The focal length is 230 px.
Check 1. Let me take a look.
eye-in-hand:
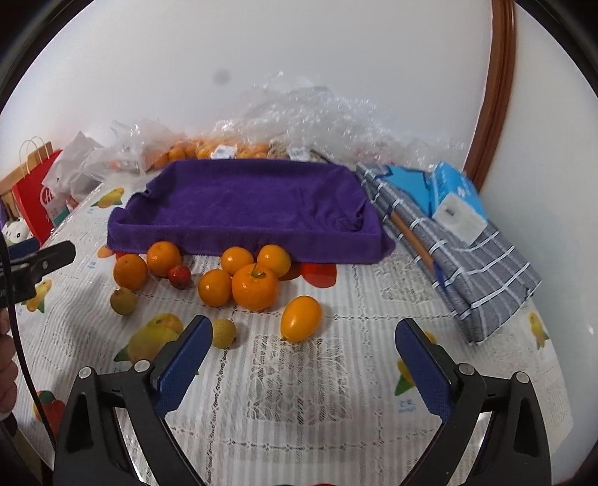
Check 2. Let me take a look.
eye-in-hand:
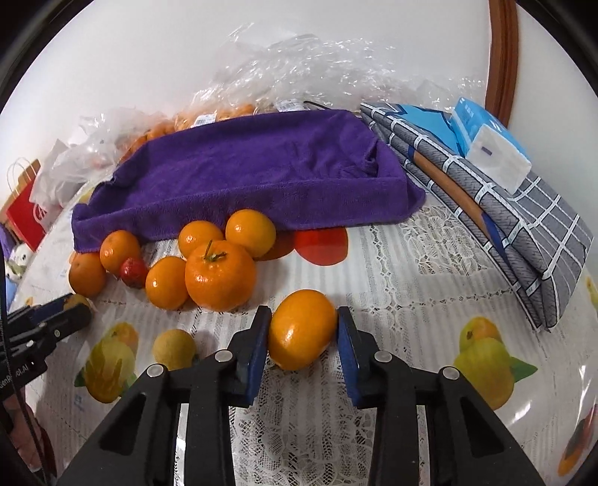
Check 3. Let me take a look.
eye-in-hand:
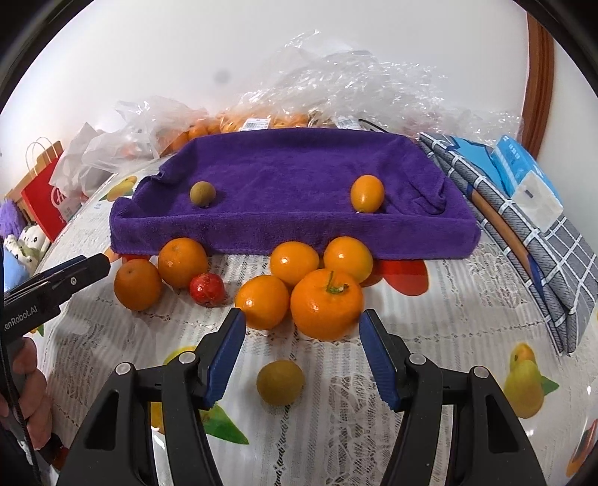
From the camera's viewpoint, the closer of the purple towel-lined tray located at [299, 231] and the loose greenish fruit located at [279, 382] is the loose greenish fruit.
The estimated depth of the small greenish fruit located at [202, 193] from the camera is 21 centimeters.
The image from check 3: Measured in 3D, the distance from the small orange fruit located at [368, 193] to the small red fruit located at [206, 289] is 15 centimeters.
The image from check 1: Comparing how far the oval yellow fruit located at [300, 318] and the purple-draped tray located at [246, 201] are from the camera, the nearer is the oval yellow fruit.
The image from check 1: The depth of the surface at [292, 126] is 44 centimeters.
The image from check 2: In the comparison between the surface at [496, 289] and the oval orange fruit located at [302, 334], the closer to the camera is the oval orange fruit located at [302, 334].
